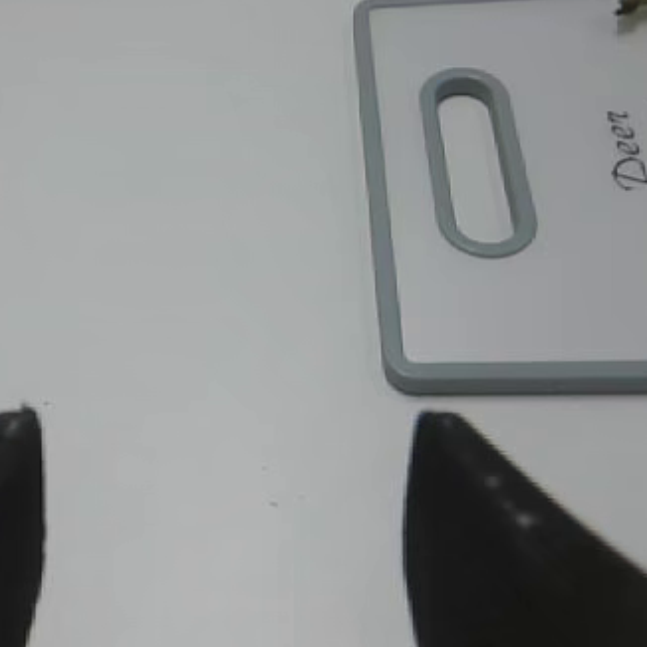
> how much further does the gripper need to advance to be level with the board located at [405, 294]
a: 0.44 m b: 0.73 m c: 0.16 m d: 0.26 m
d: 0.26 m
> which way to nudge the arm for the board located at [405, 294], left or right
a: right b: left
a: right
